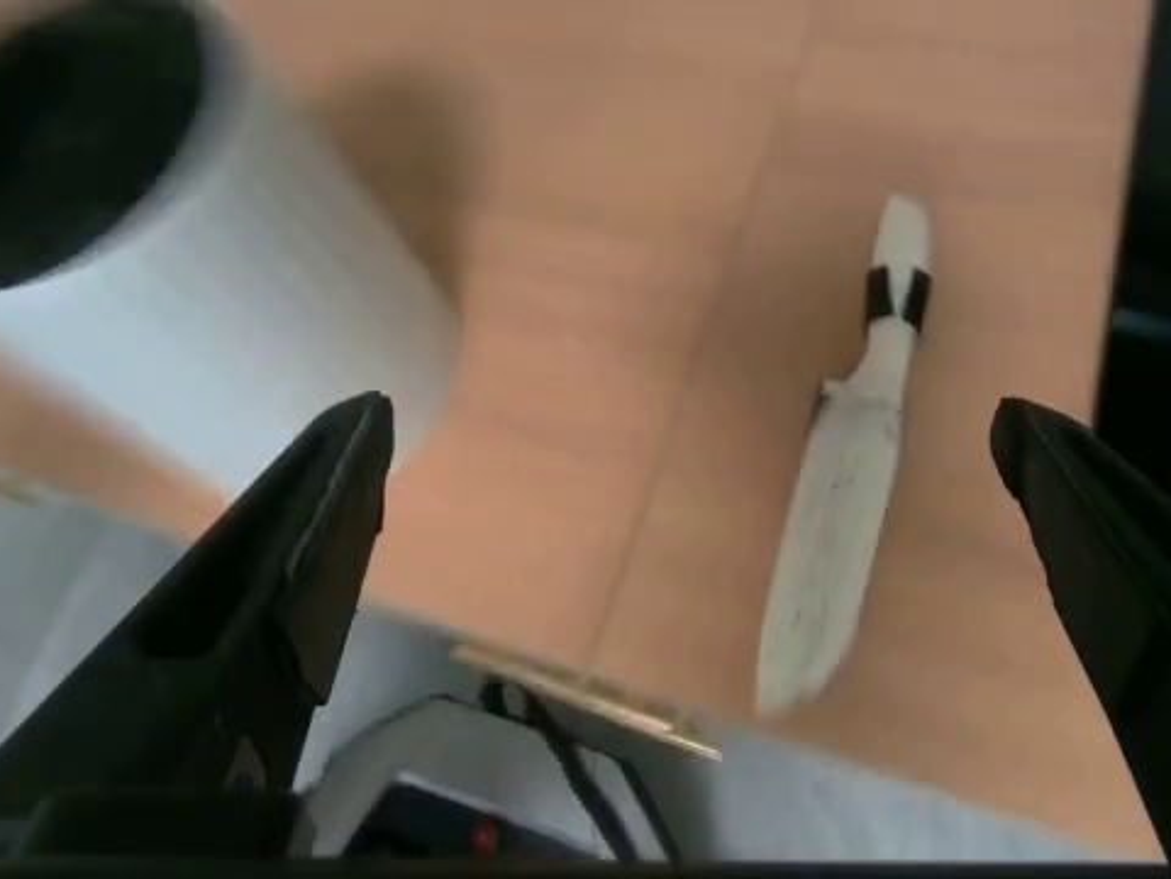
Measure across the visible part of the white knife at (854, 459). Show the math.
Real span ≈ 4.1 cm
Edges: (807, 448), (894, 470)
Span in the image = √((894 − 807)² + (470 − 448)²) = 90 px
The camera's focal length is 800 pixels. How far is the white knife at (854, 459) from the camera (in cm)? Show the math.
Depth = focal length × real span / span in the image = 800 × 4.1 / 90 = 36.4 cm
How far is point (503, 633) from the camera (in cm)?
37.4
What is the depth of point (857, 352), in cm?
40.6
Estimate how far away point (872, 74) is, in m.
0.481
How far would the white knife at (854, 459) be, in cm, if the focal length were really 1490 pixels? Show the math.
Depth = focal length × real span / span in the image = 1490 × 4.1 / 90 = 67.9 cm
